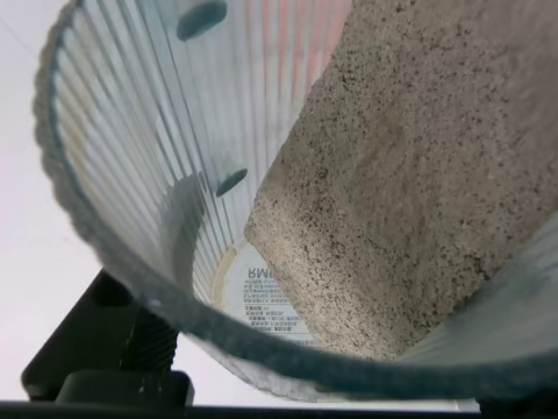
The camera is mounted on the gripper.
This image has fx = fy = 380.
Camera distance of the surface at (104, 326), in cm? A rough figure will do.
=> 8 cm
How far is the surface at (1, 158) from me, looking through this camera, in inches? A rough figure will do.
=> 12 in
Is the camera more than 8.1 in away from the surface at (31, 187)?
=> yes
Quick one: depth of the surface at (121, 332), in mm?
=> 75 mm
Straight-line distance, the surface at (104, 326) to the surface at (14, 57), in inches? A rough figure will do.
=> 12 in
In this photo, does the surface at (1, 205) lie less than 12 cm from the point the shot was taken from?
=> no
